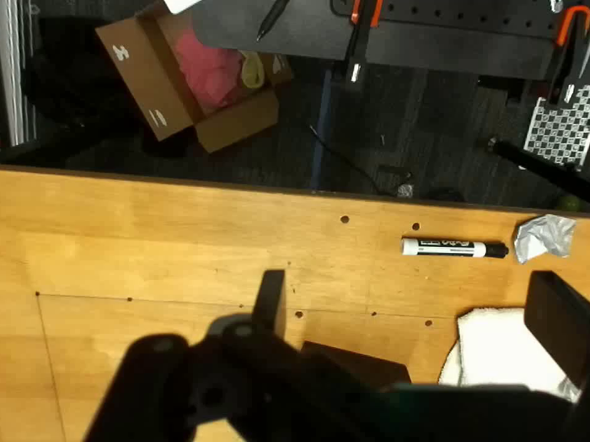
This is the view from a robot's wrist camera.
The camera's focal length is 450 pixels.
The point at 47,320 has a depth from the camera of 54.6 centimeters.
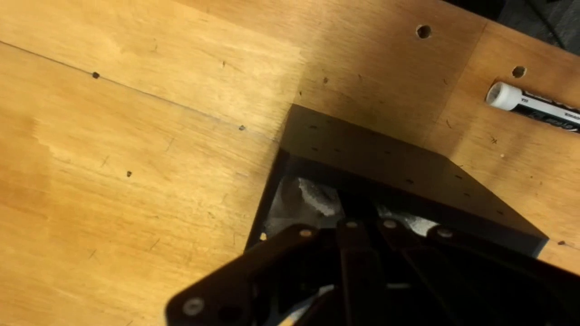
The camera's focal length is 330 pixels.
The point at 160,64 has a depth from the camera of 27.0 centimeters.
